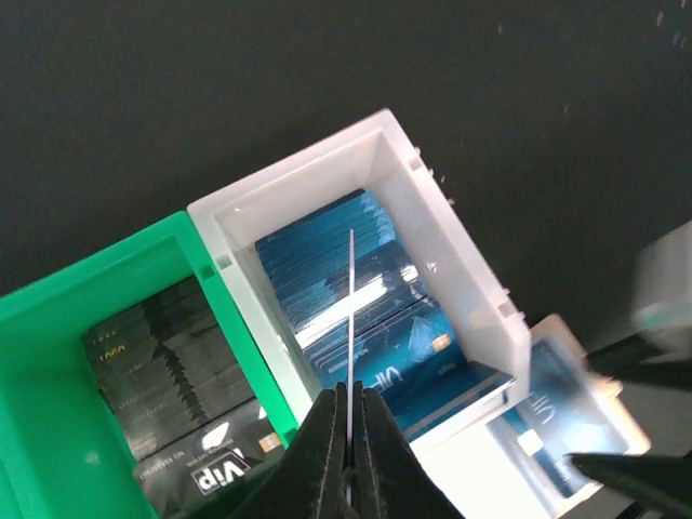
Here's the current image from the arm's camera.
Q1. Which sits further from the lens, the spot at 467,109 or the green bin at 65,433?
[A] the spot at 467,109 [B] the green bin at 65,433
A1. [A]

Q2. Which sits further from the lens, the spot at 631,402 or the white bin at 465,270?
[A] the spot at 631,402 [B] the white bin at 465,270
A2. [A]

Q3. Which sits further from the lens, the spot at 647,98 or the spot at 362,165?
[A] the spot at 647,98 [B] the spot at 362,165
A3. [A]

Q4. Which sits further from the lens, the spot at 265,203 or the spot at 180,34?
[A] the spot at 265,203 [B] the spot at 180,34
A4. [B]

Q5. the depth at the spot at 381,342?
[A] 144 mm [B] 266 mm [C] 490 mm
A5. [B]

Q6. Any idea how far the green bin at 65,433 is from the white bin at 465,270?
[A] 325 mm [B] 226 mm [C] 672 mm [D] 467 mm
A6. [B]

